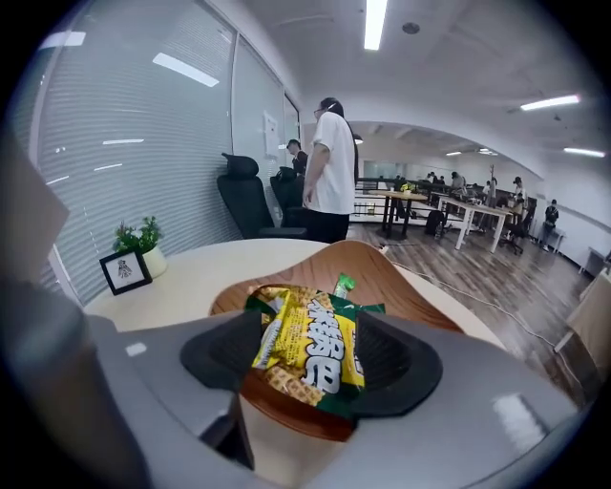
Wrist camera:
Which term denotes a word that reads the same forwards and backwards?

A palindrome

If I'm looking through this camera, how far away is the wooden bowl at (382, 278)?

roughly 20.4 centimetres

Does the camera see point (219, 224) at a greater distance than point (305, 256)?

yep

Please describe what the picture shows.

A gripper holds a yellow and green snack packet above a brown wooden dish on a round table, with people, office chairs and desks in the room behind.

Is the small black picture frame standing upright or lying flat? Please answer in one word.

Upright

Estimate how far point (219, 224) lies from the wooden bowl at (382, 278) in the physical scene.

roughly 99.9 centimetres

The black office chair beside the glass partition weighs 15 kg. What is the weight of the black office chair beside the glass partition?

The black office chair weighs 15 kg.

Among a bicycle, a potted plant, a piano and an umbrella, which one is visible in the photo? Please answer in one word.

Plant

